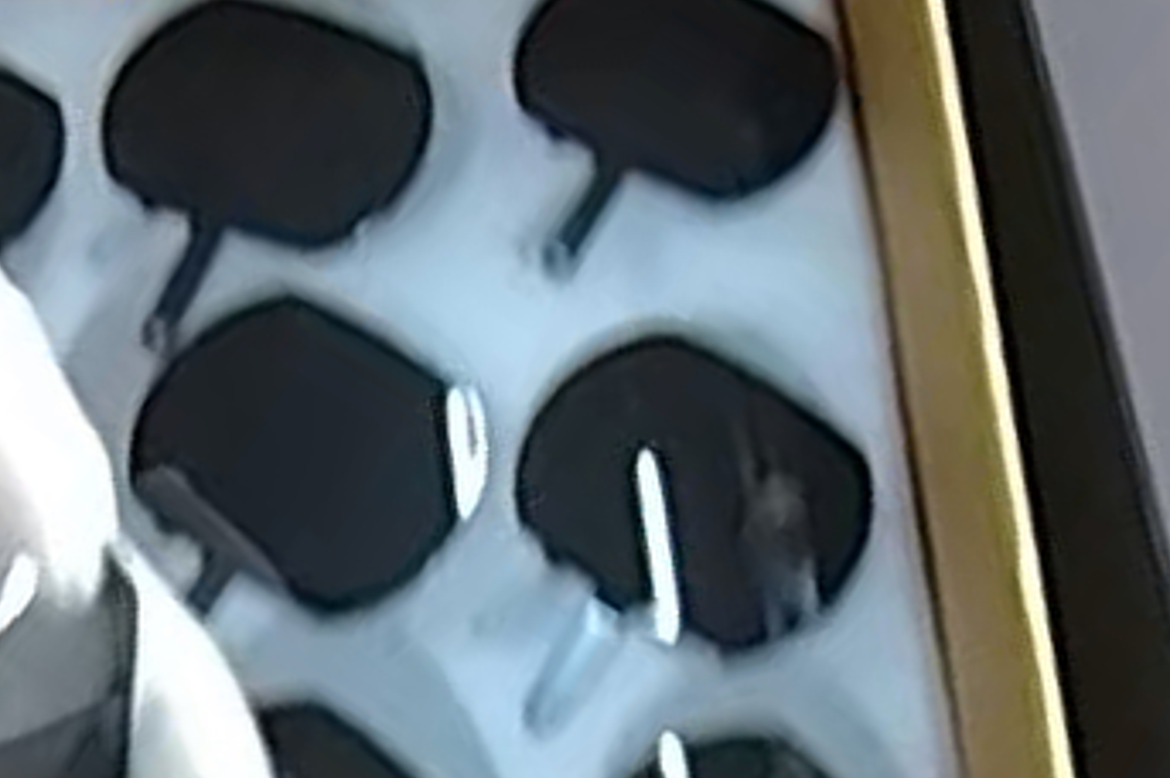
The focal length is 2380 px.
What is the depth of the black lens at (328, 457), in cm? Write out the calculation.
Endpoints: (160, 373), (449, 538)
Physical size ~ 5.6 cm
Size in pixels = sqrt((449 - 160)**2 + (538 - 373)**2) = 333 px
Distance = focal length * physical size / size in pixels = 2380 * 5.6 / 333 = 40.0 cm
